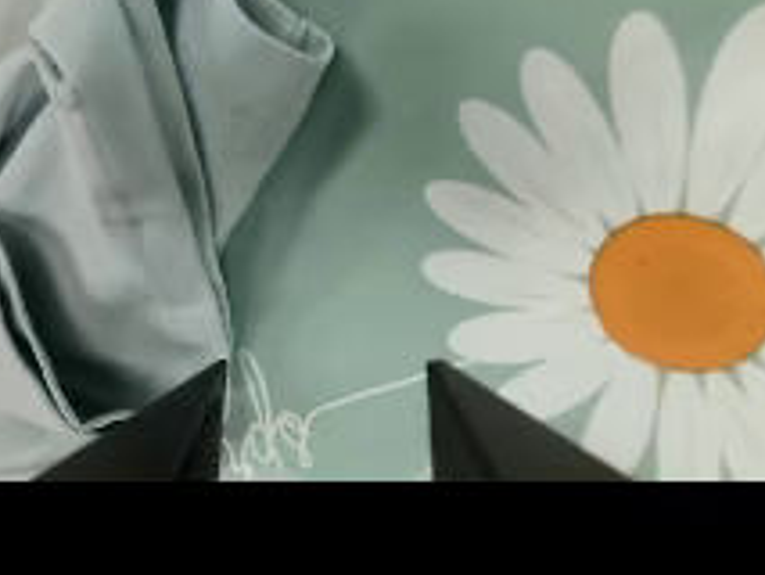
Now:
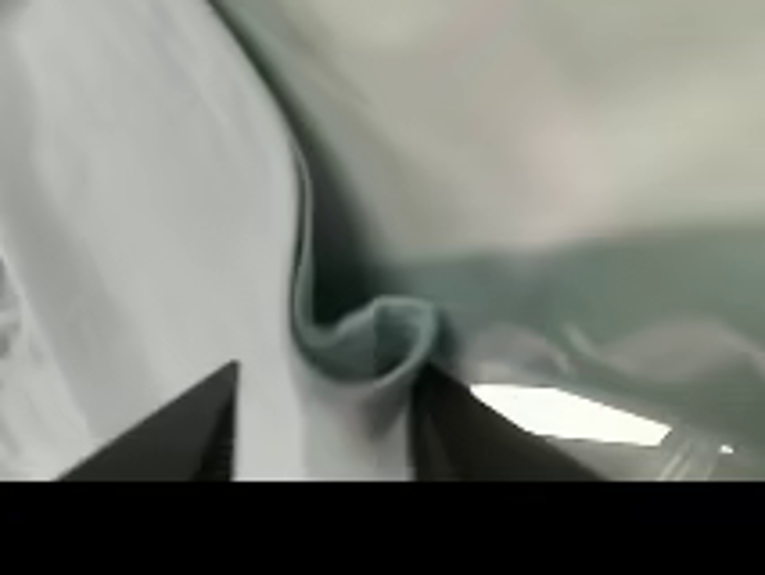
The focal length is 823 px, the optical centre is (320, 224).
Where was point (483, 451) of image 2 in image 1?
on the gripper
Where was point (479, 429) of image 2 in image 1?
on the gripper
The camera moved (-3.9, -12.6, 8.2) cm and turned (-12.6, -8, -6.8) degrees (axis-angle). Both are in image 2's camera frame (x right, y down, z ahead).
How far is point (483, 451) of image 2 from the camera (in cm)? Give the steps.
Match in image 1: it moves with the camera, so can't triangulate
Estimated depth: about 14.5 cm
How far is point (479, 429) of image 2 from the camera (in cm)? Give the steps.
Match in image 1: it moves with the camera, so can't triangulate
Estimated depth: about 15.3 cm
